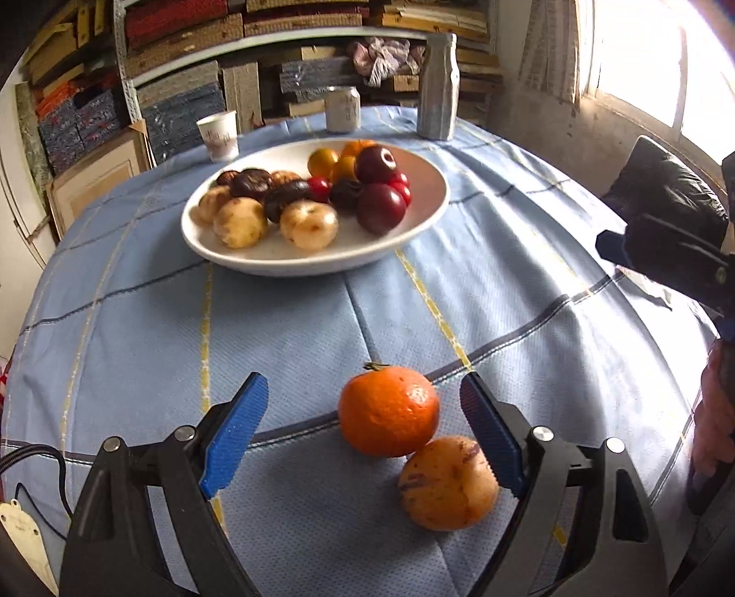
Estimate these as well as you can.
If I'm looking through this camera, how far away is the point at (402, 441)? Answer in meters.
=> 0.104
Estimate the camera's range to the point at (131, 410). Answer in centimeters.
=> 13.4
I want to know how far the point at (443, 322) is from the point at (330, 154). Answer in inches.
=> 8.4
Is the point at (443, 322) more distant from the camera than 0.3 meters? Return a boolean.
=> false
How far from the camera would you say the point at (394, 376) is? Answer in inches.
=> 4.7
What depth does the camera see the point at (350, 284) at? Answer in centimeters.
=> 20.4
